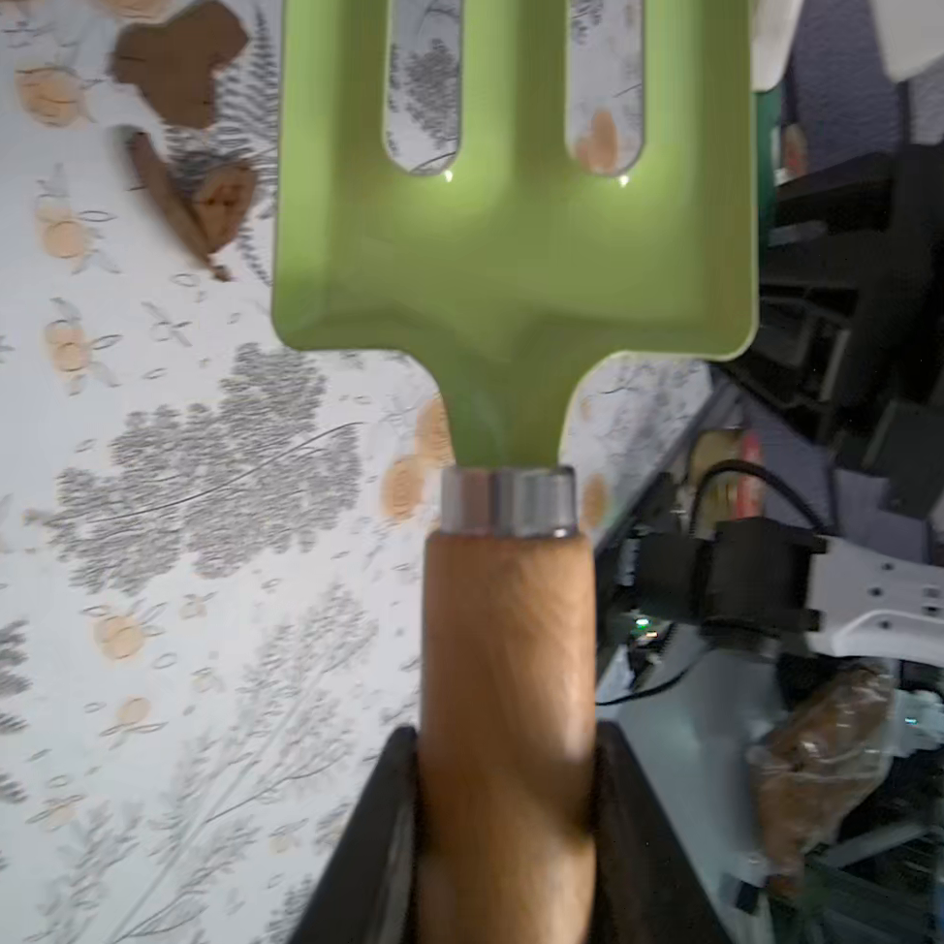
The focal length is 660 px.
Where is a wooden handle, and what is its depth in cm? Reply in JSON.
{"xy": [509, 591], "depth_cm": 7.7}
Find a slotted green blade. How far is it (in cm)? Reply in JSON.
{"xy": [509, 268], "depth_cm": 8.7}
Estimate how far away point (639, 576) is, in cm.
51.0
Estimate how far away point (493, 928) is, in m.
0.074
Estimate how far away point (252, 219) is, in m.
0.275
